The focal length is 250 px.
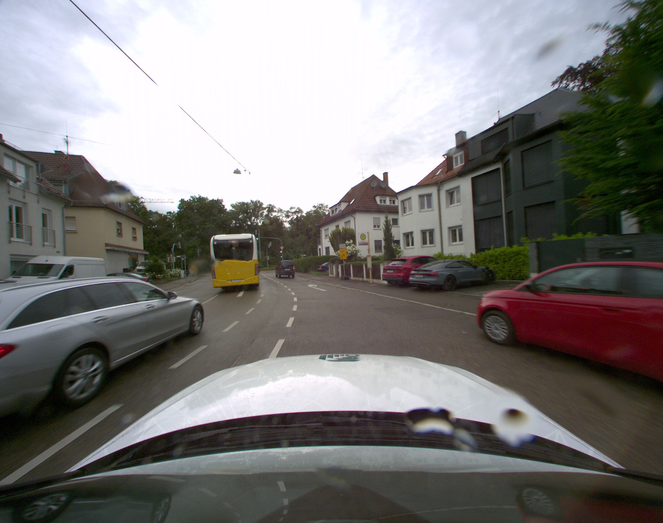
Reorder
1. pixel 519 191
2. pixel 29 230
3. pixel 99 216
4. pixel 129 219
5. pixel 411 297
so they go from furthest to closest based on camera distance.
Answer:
pixel 129 219 → pixel 99 216 → pixel 29 230 → pixel 519 191 → pixel 411 297

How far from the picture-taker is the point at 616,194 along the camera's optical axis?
23.5 ft

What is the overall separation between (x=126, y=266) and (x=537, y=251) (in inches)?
1423

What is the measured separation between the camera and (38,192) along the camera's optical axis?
16012mm

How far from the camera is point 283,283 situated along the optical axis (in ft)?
60.5

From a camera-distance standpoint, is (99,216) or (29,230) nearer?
(29,230)

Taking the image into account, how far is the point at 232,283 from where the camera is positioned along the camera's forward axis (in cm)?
1398

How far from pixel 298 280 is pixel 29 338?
63.1 feet

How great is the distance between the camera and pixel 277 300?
404 inches

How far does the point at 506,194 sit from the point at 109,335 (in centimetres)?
1916

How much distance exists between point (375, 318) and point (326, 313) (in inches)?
61.3

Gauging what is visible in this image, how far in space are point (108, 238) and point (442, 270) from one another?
30.4 metres

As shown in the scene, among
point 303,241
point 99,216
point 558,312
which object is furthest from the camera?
point 303,241

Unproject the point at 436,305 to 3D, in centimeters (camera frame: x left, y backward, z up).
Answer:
(-334, -828, -150)

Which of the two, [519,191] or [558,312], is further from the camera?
[519,191]

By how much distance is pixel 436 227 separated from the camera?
67.8 ft

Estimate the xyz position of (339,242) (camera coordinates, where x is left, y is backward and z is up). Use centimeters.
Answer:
(-34, -2390, 163)

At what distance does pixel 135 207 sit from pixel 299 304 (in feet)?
308

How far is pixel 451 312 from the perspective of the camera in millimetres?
7206

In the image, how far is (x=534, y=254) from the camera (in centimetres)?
771

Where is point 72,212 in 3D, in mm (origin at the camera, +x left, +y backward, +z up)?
(24389, -22899, 4335)

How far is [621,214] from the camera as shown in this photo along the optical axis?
6.95 meters

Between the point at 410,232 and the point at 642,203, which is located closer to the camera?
the point at 642,203
